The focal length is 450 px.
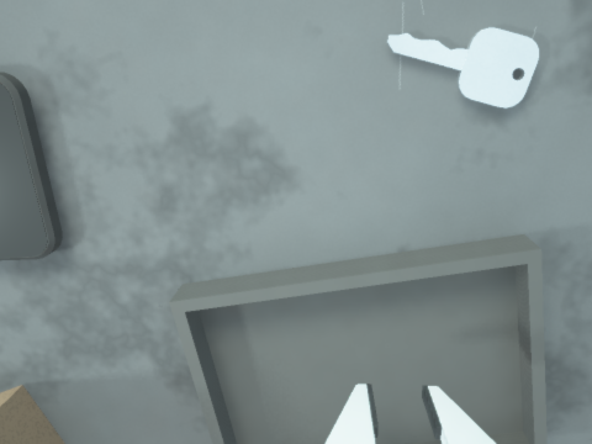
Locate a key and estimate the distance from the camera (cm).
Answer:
(480, 63), 14.6 cm

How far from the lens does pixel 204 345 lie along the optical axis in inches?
7.25

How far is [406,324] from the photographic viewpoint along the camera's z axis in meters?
0.178

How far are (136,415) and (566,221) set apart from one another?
7.82 inches

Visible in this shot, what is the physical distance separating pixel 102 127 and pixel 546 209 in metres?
0.165

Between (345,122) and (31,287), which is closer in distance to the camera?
(345,122)

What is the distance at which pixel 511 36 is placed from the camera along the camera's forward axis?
0.142 metres

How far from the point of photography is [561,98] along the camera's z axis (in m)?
0.150

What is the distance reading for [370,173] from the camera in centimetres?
16.4

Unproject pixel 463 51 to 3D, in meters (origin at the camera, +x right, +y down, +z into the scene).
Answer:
(0.055, -0.056, 0.146)

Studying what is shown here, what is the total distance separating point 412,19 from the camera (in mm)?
147

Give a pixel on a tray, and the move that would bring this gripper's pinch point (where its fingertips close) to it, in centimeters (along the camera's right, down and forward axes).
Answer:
(373, 339), offset (-0.4, -1.1, 2.4)

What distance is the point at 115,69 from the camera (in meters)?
0.160

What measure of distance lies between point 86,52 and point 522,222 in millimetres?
167

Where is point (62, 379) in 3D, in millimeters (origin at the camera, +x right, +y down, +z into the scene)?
(-103, 70, 205)

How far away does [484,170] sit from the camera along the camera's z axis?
0.160m

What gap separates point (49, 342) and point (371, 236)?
5.72 inches
